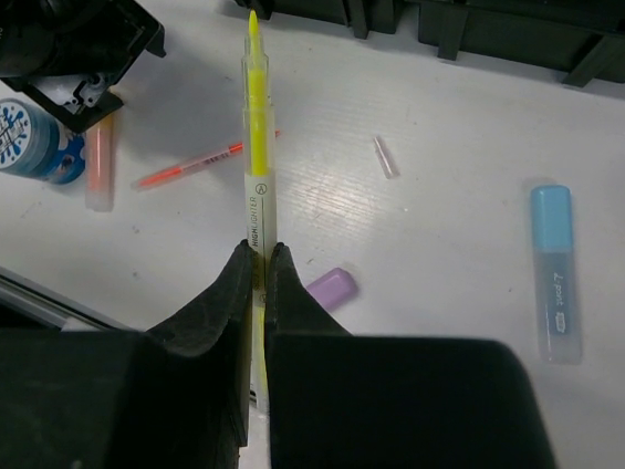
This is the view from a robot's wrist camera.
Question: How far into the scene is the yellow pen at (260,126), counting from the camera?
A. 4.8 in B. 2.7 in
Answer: A.

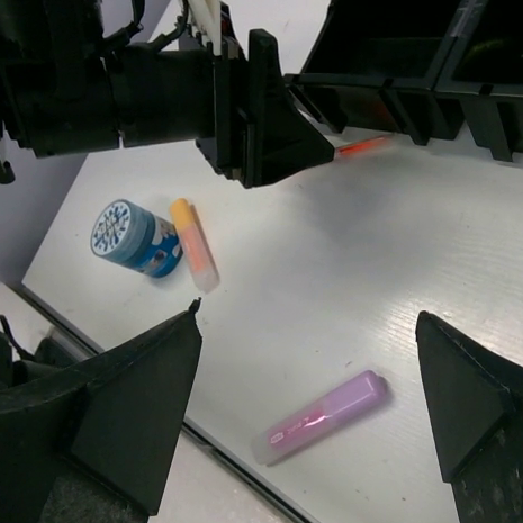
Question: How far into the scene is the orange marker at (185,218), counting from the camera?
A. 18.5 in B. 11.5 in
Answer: A.

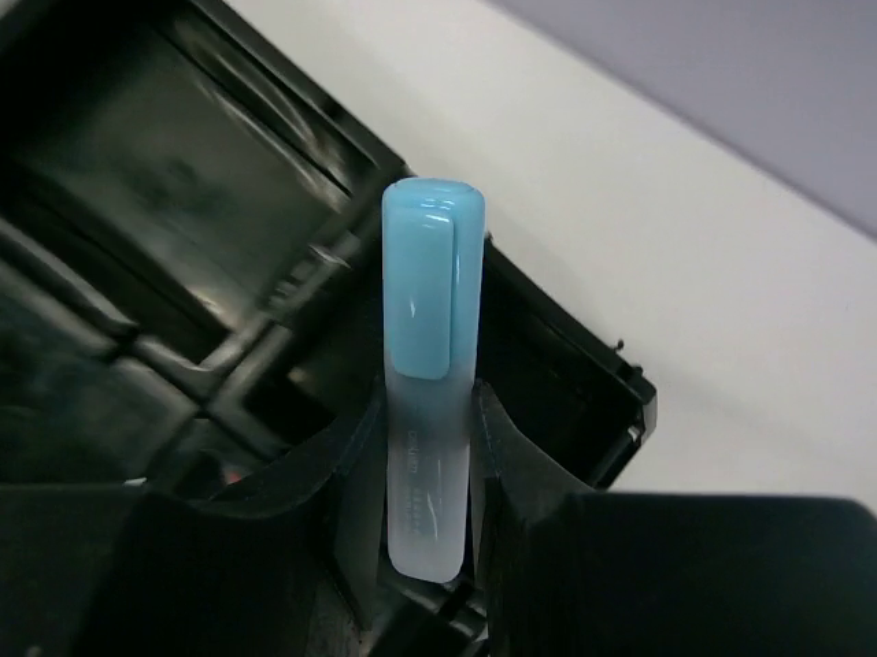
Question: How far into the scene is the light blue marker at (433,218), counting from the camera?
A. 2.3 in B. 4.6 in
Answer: B.

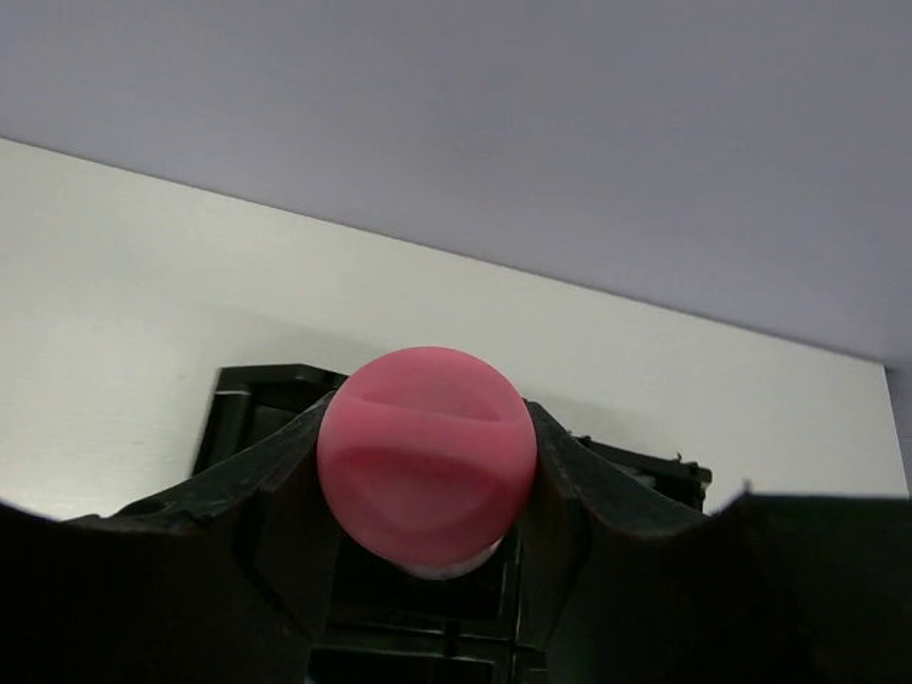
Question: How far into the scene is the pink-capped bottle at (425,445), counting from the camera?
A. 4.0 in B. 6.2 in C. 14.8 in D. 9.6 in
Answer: A.

